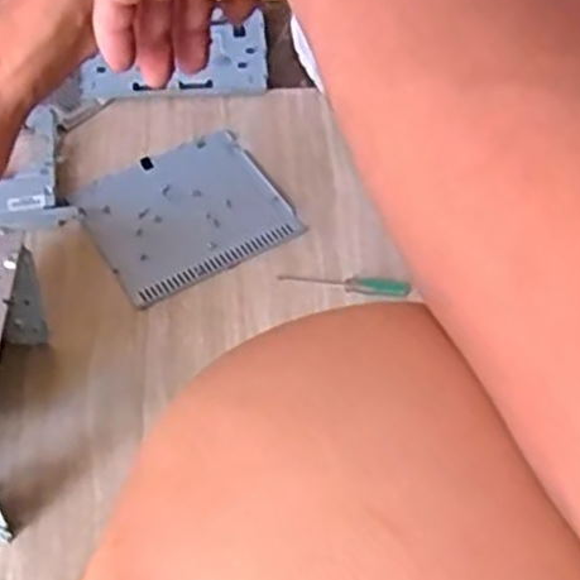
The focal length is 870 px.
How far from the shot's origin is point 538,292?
13.5 cm

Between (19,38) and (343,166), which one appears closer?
(19,38)

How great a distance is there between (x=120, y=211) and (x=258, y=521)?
725mm

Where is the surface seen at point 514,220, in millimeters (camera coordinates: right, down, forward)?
(35, -11, 139)

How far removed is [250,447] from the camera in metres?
0.138

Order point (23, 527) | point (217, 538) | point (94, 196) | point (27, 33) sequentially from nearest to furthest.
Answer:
point (217, 538), point (27, 33), point (23, 527), point (94, 196)

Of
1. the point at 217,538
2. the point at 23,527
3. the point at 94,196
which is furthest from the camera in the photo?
the point at 94,196

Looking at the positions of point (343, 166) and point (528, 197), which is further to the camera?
point (343, 166)

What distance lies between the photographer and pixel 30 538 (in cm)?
63.3

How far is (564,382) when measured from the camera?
13.2cm

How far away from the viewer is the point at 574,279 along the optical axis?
0.131 metres

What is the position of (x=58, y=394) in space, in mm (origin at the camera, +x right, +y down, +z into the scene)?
(-192, 87, 713)

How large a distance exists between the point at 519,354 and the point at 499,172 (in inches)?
1.15

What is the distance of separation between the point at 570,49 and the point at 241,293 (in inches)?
25.25

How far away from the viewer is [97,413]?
702 mm

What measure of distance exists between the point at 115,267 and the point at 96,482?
21.1cm

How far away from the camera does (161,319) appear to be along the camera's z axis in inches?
29.98

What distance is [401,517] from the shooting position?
129 millimetres

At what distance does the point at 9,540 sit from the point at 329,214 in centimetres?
41.1

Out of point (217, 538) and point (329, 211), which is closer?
point (217, 538)

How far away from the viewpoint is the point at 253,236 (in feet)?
2.682

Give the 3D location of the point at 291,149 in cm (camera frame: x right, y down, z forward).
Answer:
(0.1, -14.1, 89.4)
